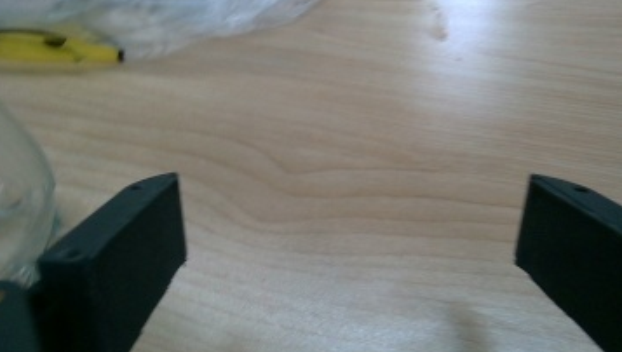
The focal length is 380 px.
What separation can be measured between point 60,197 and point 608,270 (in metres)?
0.181

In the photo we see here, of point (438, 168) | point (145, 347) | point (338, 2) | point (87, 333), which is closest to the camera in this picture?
point (87, 333)

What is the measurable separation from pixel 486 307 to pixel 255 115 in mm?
124

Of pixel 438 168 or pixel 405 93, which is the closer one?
pixel 438 168

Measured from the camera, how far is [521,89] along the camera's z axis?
182mm

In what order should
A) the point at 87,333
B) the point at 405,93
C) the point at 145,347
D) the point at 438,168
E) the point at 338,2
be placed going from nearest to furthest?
the point at 87,333
the point at 145,347
the point at 438,168
the point at 405,93
the point at 338,2

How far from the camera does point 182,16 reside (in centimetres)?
21.1

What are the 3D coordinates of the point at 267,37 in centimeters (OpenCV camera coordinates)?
(-2.6, -8.3, 22.6)

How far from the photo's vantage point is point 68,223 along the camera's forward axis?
0.484ft

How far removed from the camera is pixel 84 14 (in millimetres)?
208

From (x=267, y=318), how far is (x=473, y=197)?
8.8 centimetres

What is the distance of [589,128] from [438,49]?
84mm

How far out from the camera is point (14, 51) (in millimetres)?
227

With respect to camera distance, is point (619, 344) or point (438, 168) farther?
point (438, 168)

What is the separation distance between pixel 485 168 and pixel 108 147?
0.166 meters

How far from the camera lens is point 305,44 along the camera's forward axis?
218 millimetres

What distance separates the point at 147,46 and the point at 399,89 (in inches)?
5.75

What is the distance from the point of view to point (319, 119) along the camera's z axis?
0.177 metres

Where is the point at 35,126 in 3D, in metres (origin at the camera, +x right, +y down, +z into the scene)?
(-0.136, -0.025, 0.188)

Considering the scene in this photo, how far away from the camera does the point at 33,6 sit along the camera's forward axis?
214 mm

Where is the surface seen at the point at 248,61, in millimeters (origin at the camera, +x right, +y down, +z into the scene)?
(-35, -64, 210)

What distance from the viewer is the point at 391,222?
0.139 meters

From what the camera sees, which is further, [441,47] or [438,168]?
[441,47]
